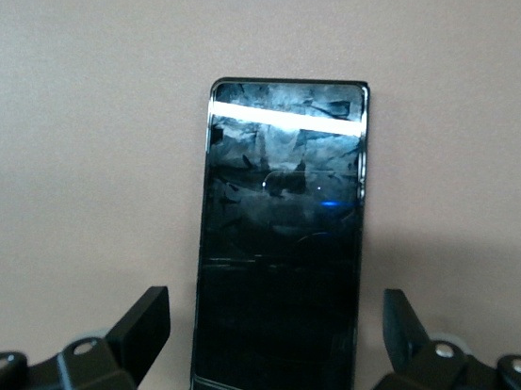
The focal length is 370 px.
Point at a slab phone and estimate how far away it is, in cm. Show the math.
Pixel: (281, 239)
Edge pixels: (201, 231), (362, 240)
Span in the image = √((362 - 201)² + (240 - 231)²) = 161 px
Actual span ≈ 7.2 cm
Distance = focal length × actual span / span in the image = 370 × 7.2 / 161 = 16.5 cm
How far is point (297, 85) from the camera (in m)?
0.163
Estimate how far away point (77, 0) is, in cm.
18.3
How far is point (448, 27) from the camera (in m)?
0.167
